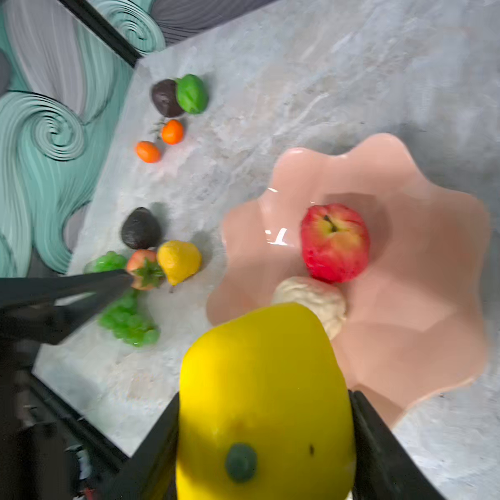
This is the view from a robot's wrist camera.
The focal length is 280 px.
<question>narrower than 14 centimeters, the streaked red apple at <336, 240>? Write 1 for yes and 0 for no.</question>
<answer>1</answer>
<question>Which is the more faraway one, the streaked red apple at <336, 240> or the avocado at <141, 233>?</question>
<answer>avocado</answer>
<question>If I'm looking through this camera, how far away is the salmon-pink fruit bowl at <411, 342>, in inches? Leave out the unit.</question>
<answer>9.2</answer>
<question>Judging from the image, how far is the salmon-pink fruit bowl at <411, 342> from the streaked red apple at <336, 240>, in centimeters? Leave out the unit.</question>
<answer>10.0</answer>
